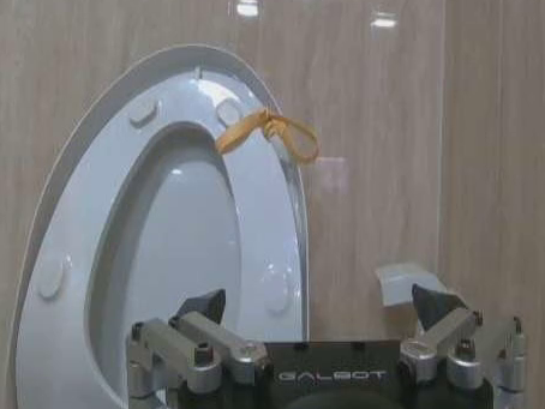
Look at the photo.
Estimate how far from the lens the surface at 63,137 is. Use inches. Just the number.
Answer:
29.1
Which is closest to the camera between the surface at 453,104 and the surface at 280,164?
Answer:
surface at 280,164
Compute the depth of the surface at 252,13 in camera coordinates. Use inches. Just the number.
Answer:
28.2
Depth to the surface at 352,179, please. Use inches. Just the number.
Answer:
26.4
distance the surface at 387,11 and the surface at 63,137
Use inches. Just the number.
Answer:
24.4
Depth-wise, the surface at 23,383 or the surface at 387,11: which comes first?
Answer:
surface at 23,383
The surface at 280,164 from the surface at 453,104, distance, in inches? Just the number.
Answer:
12.7
